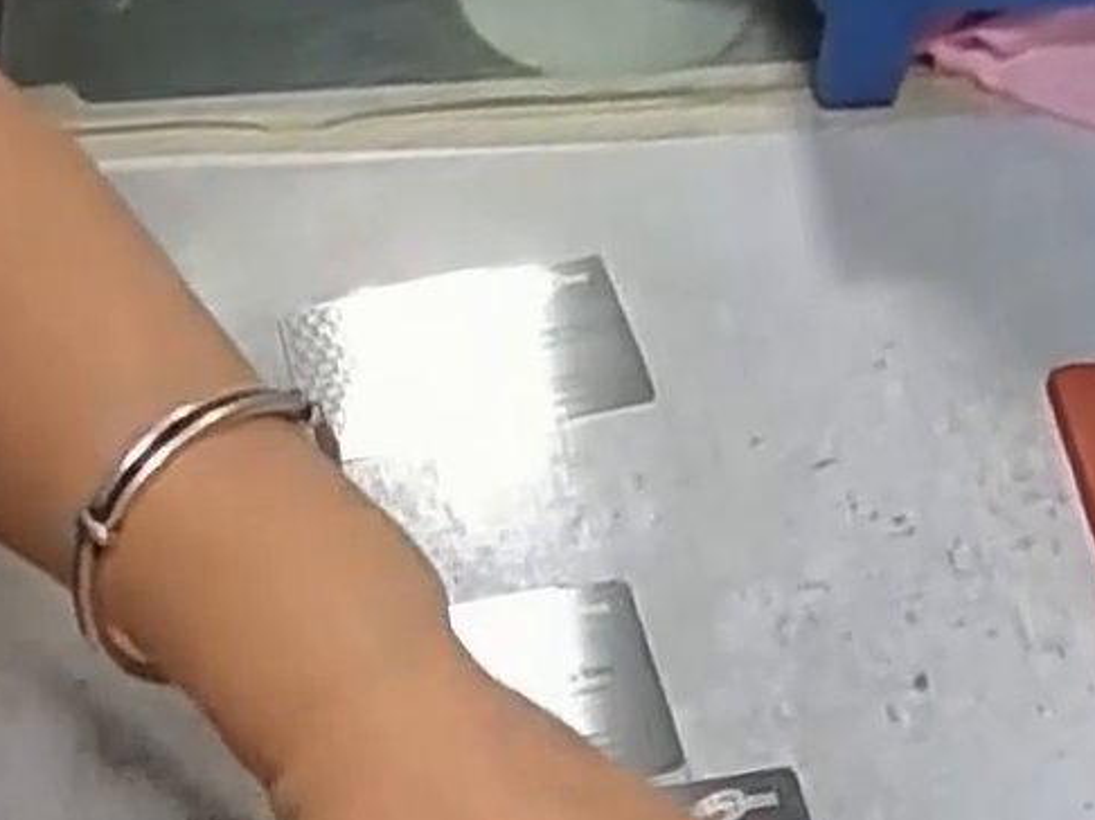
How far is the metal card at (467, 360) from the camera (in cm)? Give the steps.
Opposite edges: (296, 388), (626, 312)
Real size ≈ 8.7 cm
Apparent size = sqrt((626 - 296)^2 + (388 - 312)^2) = 339 px
Focal length ≈ 1650 px
Distance from the camera = focal length * real size / apparent size = 1650 * 8.7 / 339 = 42.3 cm
